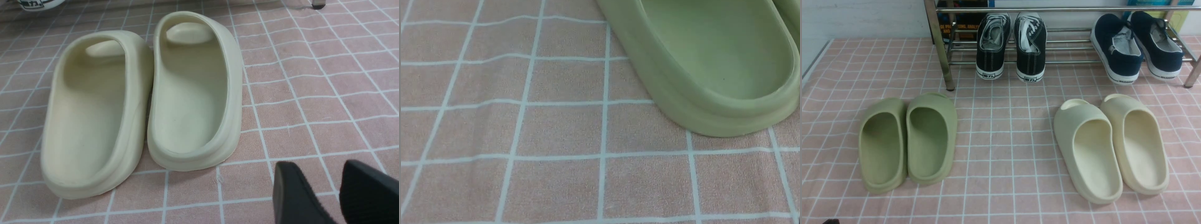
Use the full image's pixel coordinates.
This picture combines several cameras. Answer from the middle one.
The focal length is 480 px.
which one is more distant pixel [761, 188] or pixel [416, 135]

Pixel [416, 135] is the farther one.

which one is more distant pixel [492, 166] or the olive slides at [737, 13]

The olive slides at [737, 13] is the farther one.

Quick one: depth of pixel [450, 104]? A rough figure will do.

Roughly 12 in.

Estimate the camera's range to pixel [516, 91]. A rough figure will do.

The depth is 12 in.

